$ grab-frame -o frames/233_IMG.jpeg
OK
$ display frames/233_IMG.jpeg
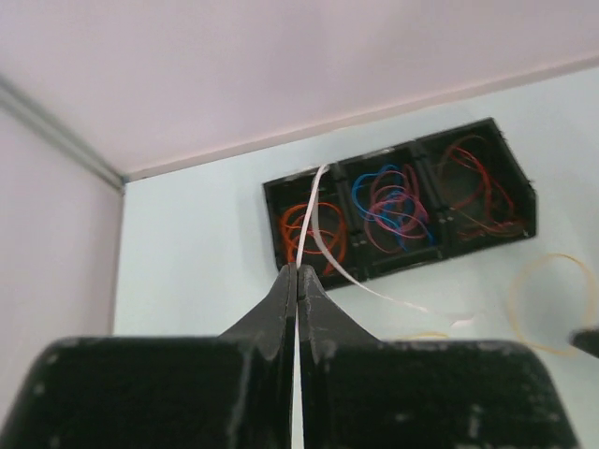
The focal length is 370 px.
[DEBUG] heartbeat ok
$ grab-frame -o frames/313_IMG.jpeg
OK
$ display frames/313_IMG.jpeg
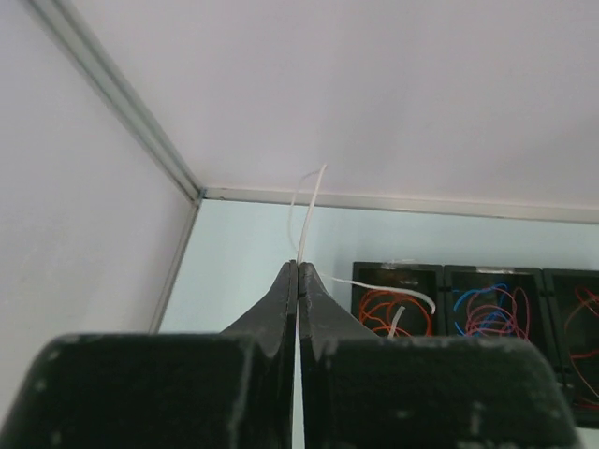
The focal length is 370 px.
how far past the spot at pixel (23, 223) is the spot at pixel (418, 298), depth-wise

13.2 cm.

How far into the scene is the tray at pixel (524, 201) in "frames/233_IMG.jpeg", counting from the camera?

Looks like 49.5 cm.

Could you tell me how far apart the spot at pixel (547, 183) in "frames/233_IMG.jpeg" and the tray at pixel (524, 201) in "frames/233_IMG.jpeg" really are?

About 10.9 cm, straight-line.

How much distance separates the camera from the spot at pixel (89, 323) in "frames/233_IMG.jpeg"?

Approximately 62.7 cm.

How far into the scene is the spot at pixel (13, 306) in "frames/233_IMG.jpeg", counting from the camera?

The depth is 50.1 cm.

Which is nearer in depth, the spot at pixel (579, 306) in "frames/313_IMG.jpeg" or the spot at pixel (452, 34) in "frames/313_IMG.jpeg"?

That would be the spot at pixel (452, 34) in "frames/313_IMG.jpeg".

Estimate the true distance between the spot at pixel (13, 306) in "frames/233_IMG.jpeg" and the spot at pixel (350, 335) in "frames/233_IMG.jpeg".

roughly 59.6 cm

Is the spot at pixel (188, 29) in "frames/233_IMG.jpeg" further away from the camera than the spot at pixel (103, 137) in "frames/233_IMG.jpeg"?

Nope.

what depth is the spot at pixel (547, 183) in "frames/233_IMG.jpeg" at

Estimated at 56.3 cm.

